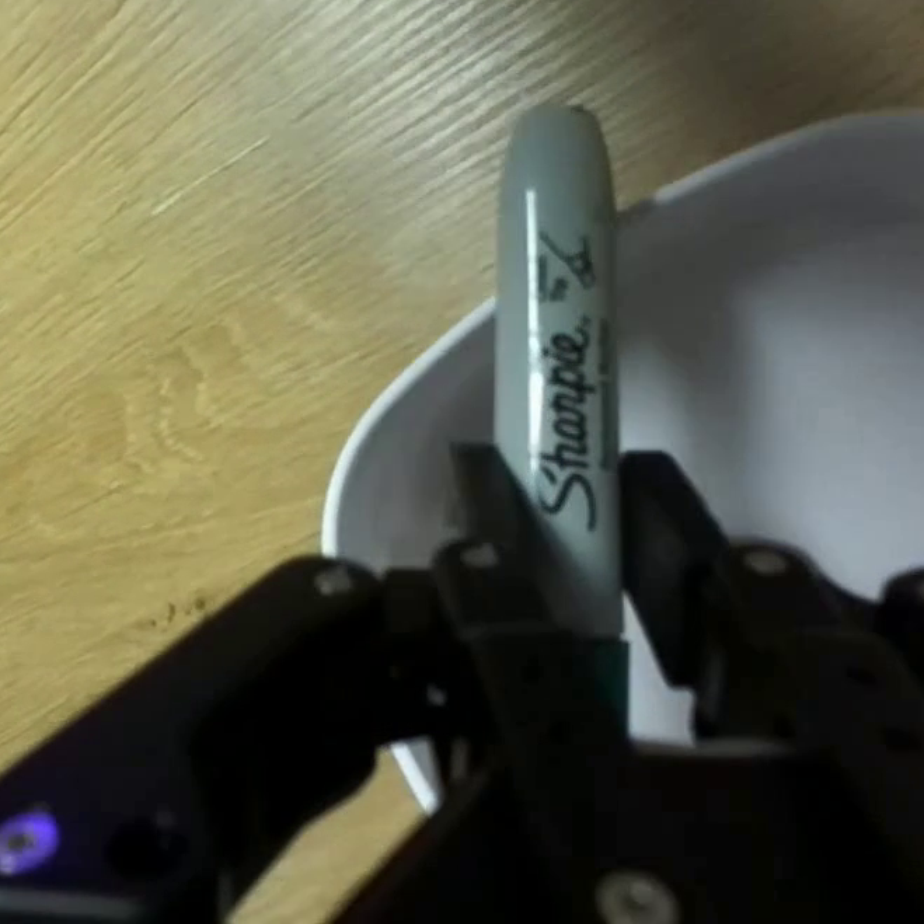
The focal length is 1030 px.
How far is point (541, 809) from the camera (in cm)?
7.7
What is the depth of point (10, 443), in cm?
33.2
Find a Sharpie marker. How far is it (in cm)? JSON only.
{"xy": [555, 204], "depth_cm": 16.6}
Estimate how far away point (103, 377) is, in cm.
31.9
